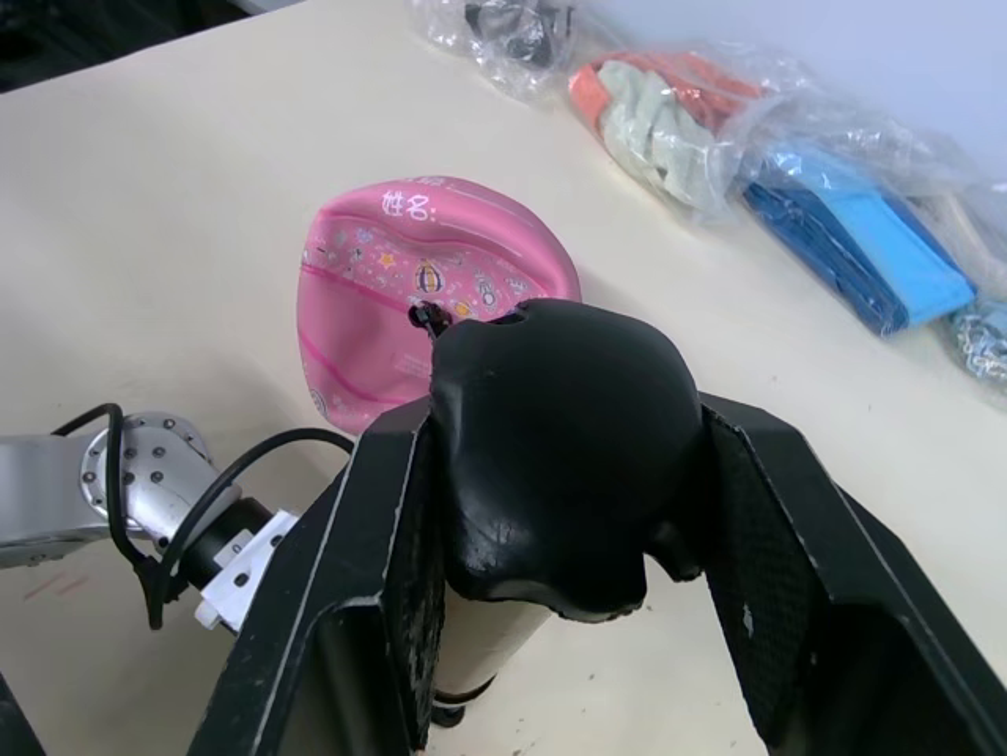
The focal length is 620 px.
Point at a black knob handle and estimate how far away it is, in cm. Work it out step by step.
Position in the image: (559, 440)
Edge pixels: (444, 472), (701, 448)
Span in pixels = √((701 - 444)² + (472 - 448)²) = 258 px
True span ≈ 3.3 cm
Distance = focal length × true span / span in pixels = 620 × 3.3 / 258 = 7.9 cm
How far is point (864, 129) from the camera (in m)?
0.642
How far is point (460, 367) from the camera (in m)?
0.082
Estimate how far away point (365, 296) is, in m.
0.361
